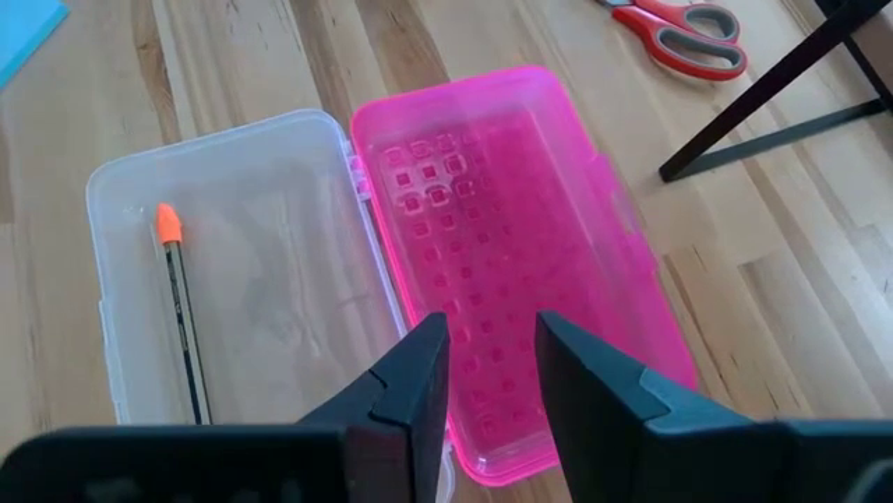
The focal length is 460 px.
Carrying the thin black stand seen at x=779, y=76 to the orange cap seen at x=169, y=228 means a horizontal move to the left in the frame.
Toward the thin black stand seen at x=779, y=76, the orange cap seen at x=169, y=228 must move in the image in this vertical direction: up.
